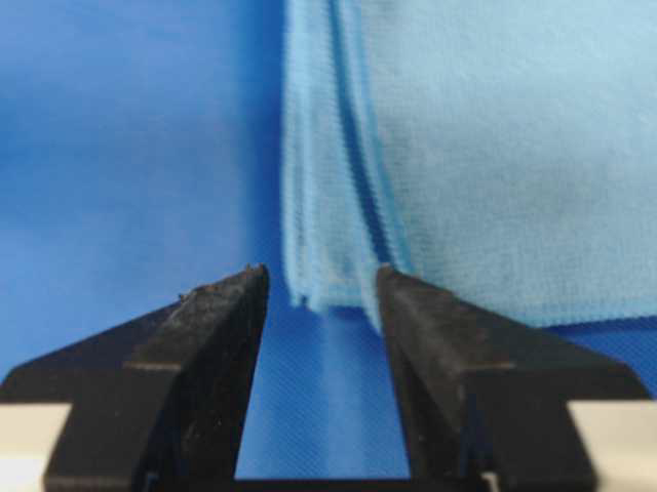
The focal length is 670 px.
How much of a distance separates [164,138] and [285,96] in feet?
0.134

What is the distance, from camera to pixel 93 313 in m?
0.213

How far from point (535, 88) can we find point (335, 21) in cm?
6.4

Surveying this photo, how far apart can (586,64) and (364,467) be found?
5.37 inches

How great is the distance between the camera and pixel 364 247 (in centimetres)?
19.5

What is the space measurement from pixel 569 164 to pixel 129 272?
0.138 meters

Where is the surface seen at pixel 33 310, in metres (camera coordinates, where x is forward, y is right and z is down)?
(0.216, -0.094, 0.018)

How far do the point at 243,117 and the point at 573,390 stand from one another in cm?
15.1

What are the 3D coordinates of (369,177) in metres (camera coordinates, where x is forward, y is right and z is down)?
(0.201, 0.013, -0.023)

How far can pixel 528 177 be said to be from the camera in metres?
0.196

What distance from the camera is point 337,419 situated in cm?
19.8

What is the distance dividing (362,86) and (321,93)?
0.013 meters

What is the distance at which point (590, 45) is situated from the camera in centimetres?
19.9

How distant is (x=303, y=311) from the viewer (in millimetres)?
202

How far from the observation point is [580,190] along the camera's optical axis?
195mm

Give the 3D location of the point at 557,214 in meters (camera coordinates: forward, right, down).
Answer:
(0.195, 0.068, -0.012)

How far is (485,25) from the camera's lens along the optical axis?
0.200 m

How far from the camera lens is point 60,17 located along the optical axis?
0.220 m
